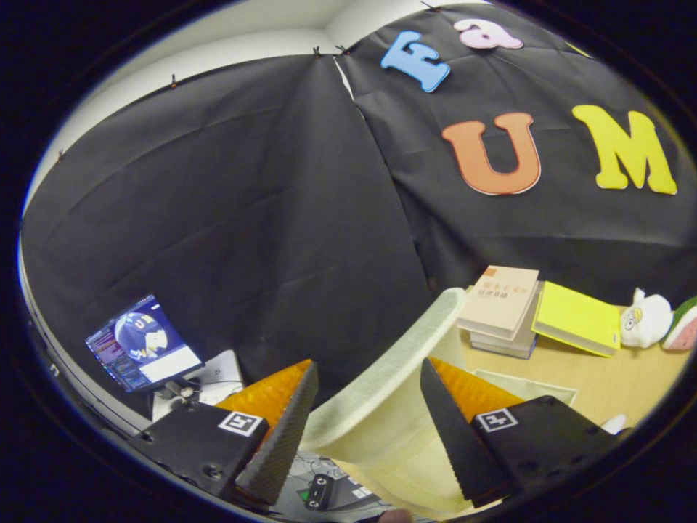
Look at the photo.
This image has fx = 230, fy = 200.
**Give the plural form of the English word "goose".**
The plural of "goose" is "geese".

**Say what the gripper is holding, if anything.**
Nothing clearly held; its jaws are open

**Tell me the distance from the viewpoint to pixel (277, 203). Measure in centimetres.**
73.8 cm

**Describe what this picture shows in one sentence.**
A fisheye view shows an open gripper in front of a pale bin, with books and soft toys on a wooden surface to the right, a lit screen to the left, and colourful letters on black cloth behind.

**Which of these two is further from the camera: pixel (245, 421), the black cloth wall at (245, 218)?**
the black cloth wall at (245, 218)

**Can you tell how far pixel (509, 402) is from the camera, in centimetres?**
6.9 cm

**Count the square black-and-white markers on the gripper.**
Two markers

